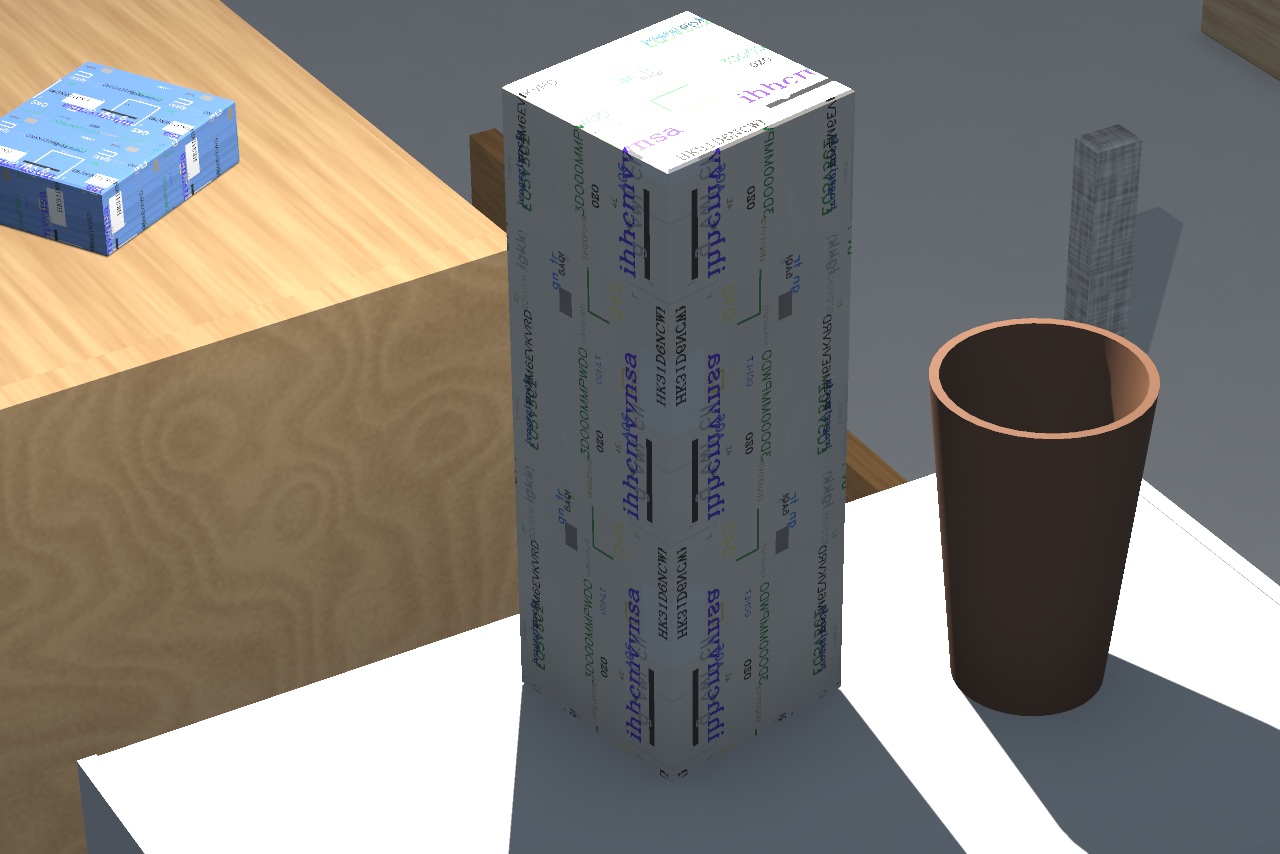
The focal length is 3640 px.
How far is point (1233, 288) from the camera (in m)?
3.935
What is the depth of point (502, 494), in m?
1.511
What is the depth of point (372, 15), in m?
4.520
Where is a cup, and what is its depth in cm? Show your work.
Pixel: (1037, 503)
Edges: (1044, 318), (1044, 715)
Size in the image = 715 - 318 = 397 px
Physical size ≈ 12.1 cm
Distance from the camera = focal length * physical size / size in the image = 3640 * 12.1 / 397 = 110.9 cm
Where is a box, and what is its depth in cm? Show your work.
Pixel: (679, 385)
Edges: (678, 15), (678, 778)
Size in the image = 778 - 15 = 763 px
Physical size ≈ 22.6 cm
Distance from the camera = focal length * physical size / size in the image = 3640 * 22.6 / 763 = 107.8 cm
